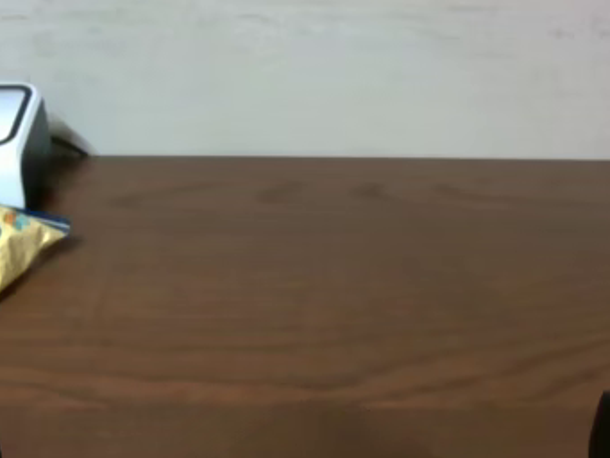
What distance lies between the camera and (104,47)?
53.5cm

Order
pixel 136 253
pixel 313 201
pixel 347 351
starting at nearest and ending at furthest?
pixel 347 351 < pixel 136 253 < pixel 313 201

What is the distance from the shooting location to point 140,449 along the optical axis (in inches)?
11.02

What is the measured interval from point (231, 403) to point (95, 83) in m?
0.37

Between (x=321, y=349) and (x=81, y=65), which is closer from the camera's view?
(x=321, y=349)

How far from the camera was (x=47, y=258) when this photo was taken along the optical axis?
0.43 m

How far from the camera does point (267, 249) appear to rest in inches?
17.46

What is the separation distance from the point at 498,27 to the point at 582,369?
336 mm

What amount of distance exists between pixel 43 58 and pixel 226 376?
380 millimetres

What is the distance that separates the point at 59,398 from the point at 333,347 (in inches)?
6.20

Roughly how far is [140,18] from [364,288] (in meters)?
0.32

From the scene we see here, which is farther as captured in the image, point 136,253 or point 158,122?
point 158,122

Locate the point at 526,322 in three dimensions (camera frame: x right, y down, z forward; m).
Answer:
(0.142, 0.061, 0.377)

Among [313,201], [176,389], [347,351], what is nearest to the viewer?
[176,389]

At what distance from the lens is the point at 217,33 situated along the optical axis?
53.5cm

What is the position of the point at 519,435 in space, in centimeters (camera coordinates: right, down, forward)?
(10.9, 10.6, 29.7)

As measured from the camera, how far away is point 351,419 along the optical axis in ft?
0.99

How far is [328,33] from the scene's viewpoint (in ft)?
1.77

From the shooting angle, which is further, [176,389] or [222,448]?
[176,389]

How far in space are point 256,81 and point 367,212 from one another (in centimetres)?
17.1

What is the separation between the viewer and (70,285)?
0.40 meters

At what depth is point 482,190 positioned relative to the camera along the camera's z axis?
1.787ft

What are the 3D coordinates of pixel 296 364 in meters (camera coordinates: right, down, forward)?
(-0.006, 0.079, 0.336)
